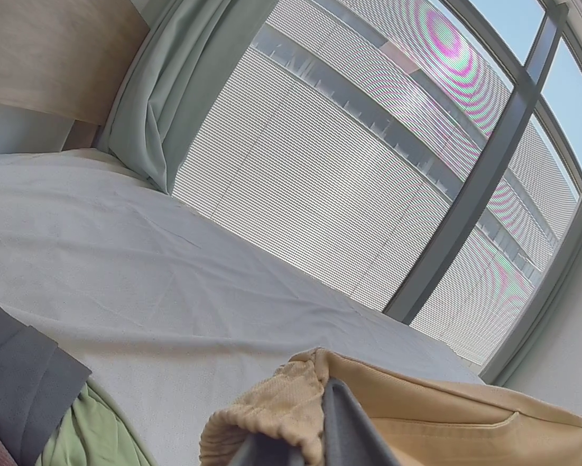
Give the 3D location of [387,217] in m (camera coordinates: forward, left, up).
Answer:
(1.288, -0.472, 0.077)

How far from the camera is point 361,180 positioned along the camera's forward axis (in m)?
1.206

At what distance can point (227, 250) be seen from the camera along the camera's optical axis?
0.806m

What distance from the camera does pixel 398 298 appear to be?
139.2 cm

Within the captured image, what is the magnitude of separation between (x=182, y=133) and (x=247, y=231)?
18.41 inches

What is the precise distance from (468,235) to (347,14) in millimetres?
1231

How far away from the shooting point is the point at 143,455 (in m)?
0.157

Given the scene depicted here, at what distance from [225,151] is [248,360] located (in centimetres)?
85.5

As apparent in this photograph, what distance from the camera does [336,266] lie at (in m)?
1.285

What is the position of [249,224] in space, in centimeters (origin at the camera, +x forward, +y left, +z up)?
(114.1, 17.3, 3.6)

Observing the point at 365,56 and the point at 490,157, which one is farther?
the point at 490,157

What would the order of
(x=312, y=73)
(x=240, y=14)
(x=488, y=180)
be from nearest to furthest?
(x=240, y=14)
(x=312, y=73)
(x=488, y=180)

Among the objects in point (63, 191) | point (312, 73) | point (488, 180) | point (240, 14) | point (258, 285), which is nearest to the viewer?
point (63, 191)

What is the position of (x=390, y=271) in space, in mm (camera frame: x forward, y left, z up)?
(1371, -520, -199)

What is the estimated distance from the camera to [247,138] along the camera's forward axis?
1050mm

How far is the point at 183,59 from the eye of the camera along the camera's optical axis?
789 mm

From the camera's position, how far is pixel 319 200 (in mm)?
1183

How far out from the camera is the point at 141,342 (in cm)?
28.3

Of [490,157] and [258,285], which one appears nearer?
[258,285]

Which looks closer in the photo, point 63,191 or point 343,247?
point 63,191

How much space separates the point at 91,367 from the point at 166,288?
220mm

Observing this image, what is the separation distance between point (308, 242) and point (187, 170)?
1.949ft

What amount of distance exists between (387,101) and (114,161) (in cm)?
114.8
